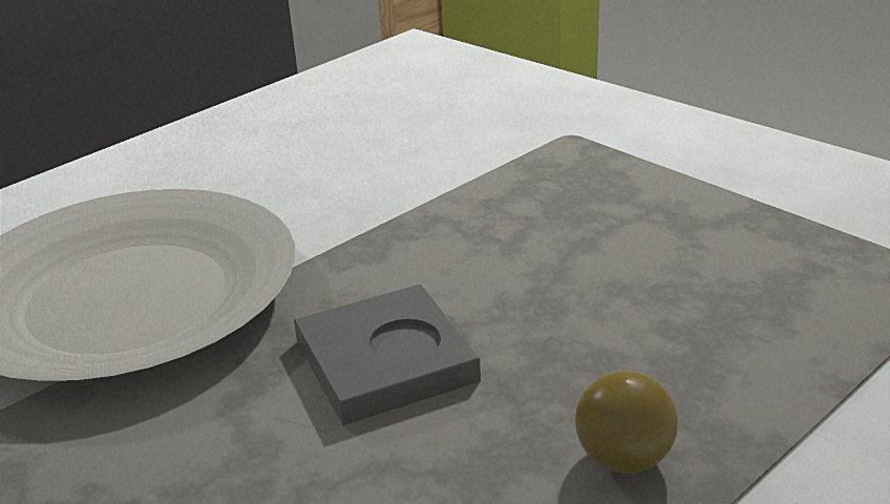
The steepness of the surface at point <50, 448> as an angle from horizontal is 0 degrees.
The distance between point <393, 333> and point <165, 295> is 13 centimetres.
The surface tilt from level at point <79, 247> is 24 degrees.
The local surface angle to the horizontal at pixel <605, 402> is 37 degrees.
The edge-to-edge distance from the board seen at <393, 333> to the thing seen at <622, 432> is 6 centimetres.
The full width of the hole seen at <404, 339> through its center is 3 centimetres.
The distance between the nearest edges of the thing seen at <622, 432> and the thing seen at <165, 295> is 16 centimetres.
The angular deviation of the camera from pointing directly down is 59 degrees.
